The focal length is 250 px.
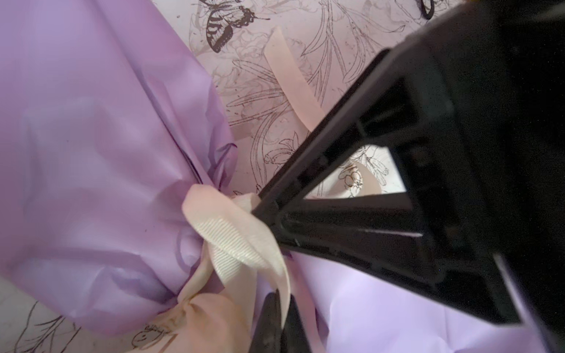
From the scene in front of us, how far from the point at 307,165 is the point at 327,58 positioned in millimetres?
186

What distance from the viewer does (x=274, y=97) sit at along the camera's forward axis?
0.660ft

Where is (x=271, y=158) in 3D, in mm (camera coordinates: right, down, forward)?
(-9, -13, 183)

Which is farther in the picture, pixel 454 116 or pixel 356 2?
pixel 356 2

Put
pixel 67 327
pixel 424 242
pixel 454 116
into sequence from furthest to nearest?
pixel 67 327 → pixel 424 242 → pixel 454 116

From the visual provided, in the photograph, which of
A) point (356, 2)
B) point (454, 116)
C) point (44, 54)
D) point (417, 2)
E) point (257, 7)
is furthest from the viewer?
point (417, 2)

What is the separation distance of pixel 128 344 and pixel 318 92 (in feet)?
0.67

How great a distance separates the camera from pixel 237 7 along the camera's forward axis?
0.742ft

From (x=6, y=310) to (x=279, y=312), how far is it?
144 millimetres

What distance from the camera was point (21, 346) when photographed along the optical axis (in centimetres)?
12.1

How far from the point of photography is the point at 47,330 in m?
0.12

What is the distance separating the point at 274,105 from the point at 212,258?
0.13 m

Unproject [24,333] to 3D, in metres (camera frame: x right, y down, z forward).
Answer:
(-0.127, 0.072, 0.122)

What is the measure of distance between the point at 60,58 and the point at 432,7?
1.184 ft

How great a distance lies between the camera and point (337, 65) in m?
0.23

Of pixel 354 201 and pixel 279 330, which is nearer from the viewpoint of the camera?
pixel 279 330

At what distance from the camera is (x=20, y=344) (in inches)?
4.76

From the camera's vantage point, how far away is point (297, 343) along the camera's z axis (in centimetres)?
6.9

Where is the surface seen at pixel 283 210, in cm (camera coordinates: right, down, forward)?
(0.0, 1.2, 9.4)

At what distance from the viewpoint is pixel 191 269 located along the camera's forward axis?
0.356 feet

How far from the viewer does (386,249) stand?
0.08 metres

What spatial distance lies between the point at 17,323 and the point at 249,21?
24.7 centimetres

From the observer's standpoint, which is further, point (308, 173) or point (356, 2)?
point (356, 2)
